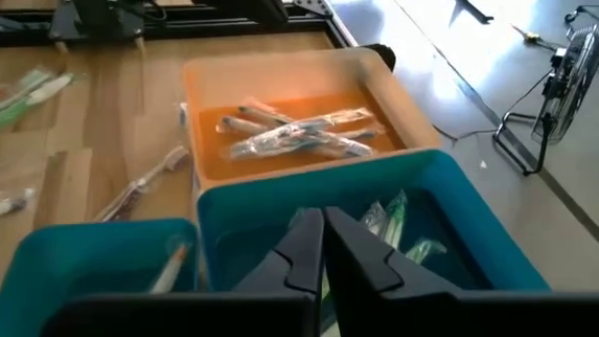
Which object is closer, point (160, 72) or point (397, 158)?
point (397, 158)

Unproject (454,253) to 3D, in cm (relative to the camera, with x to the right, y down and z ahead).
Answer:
(15.4, 8.5, 33.8)

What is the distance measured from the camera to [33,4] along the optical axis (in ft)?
1.760

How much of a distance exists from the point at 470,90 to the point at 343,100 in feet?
6.013

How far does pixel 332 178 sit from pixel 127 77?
13.11 inches

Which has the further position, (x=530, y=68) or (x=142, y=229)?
(x=530, y=68)

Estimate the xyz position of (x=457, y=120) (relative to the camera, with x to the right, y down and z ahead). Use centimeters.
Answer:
(84.9, -25.6, 181.3)

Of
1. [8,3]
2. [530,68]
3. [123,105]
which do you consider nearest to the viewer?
[123,105]

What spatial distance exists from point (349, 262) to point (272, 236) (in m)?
0.267

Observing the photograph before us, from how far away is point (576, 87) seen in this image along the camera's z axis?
1.435m

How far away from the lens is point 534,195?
1535 mm

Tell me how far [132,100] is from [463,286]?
0.437m

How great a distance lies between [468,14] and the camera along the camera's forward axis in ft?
8.761

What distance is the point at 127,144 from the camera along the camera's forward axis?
0.387 metres

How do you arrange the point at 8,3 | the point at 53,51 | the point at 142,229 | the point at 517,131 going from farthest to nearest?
1. the point at 517,131
2. the point at 8,3
3. the point at 53,51
4. the point at 142,229

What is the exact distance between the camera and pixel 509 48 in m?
2.371

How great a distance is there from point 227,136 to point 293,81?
12.2 cm

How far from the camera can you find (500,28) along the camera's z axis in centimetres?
256.4

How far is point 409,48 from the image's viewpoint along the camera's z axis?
2234mm

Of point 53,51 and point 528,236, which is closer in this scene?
point 53,51

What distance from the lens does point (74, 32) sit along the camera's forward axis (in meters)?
0.472

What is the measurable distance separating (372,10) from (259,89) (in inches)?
95.36

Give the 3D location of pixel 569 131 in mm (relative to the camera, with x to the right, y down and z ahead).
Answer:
(1492, -205, 1860)
